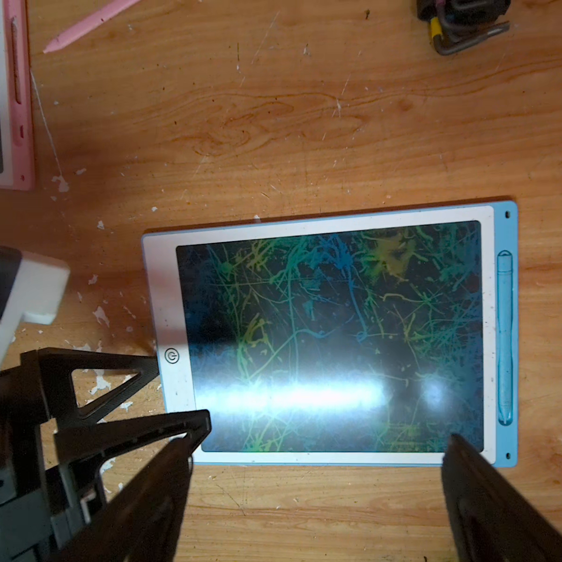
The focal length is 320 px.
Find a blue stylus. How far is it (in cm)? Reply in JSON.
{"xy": [503, 336], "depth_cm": 23.2}
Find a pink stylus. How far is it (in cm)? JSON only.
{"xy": [86, 24], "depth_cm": 24.1}
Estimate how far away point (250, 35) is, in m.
0.23
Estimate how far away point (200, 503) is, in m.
0.28
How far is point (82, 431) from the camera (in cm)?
16.8
